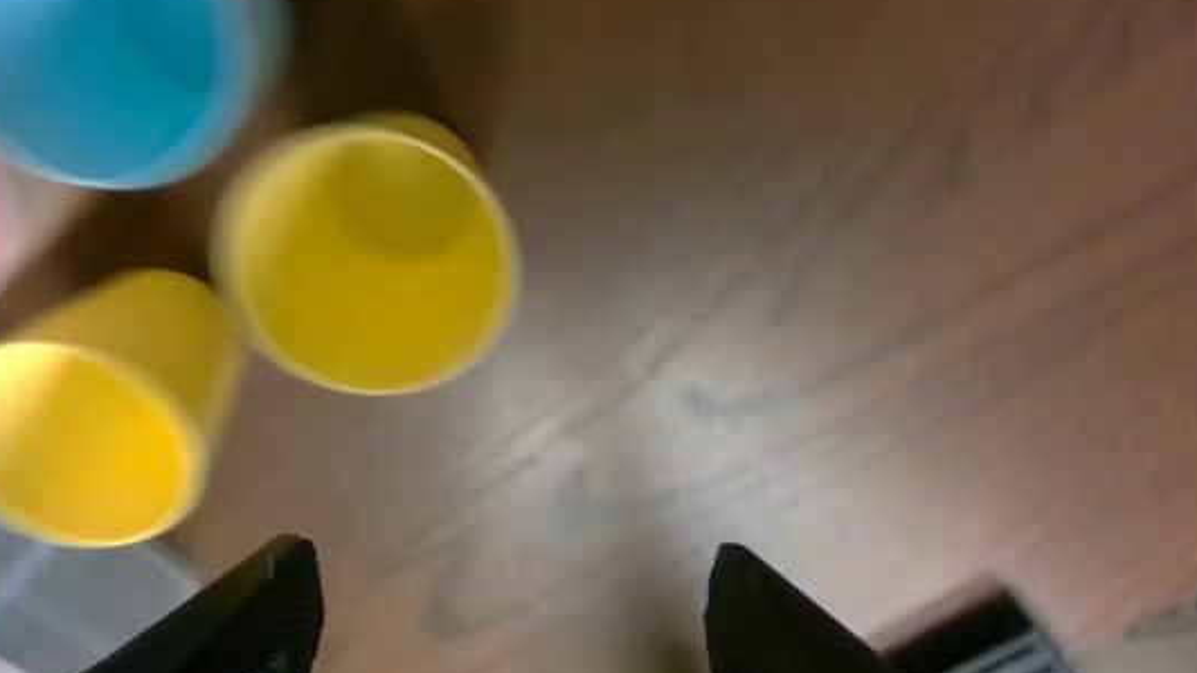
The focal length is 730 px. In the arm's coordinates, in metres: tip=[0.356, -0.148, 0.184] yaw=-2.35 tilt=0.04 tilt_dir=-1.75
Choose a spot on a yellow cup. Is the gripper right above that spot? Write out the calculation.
Yellow cup: pixel (73, 415)
Where the gripper would land: (493, 294)
Gap right in the image ≈ -0.142 m
Gap up in the image ≈ -0.054 m
Image right, in the arm's axes = (cos(yaw), sin(yaw)) = (cos(-2.35), sin(-2.35)) = (-0.703, -0.711)
Image up, in the arm's axes = (-sin(yaw), cos(yaw)) = (0.711, -0.703)
Move = gap right * image right + gap up * image up = -0.142 * (-0.703, -0.711) + (-0.054) * (0.711, -0.703) = (0.061, 0.139) m
Goal = tip + move = (0.356, -0.148) + (0.061, 0.139) = (0.417, -0.009) m
Distance to move = sqrt(0.061^2 + 0.139^2) = 0.152 m
Lined up (within 0.02 m)? 0.152 >= 0.02, so no
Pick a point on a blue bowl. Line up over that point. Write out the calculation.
Blue bowl: pixel (102, 34)
Where the gripper would land: (493, 294)
Gap right in the image ≈ -0.117 m
Gap up in the image ≈ 0.064 m
Image right, in the arm's axes = (cos(yaw), sin(yaw)) = (cos(-2.35), sin(-2.35)) = (-0.703, -0.711)
Image up, in the arm's axes = (-sin(yaw), cos(yaw)) = (0.711, -0.703)
Move = gap right * image right + gap up * image up = -0.117 * (-0.703, -0.711) + 0.064 * (0.711, -0.703) = (0.128, 0.038) m
Goal = tip + move = (0.356, -0.148) + (0.128, 0.038) = (0.484, -0.110) m
Distance to move = sqrt(0.128^2 + 0.038^2) = 0.134 m
Lined up before the move (within 0.02 m)? 0.134 >= 0.02, so no
